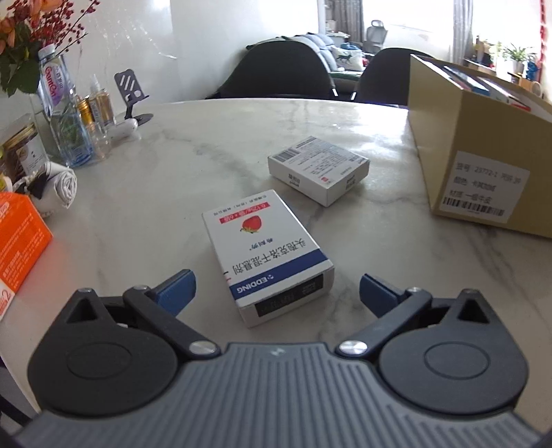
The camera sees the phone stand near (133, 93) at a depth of 44.0 cm.
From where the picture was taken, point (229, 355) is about 5.9 cm away.
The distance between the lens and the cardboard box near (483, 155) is 15.1 cm.
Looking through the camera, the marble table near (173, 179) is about 28.5 cm away.
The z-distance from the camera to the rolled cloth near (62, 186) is 22.9 cm.
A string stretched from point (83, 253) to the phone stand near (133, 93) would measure 39.5 cm.
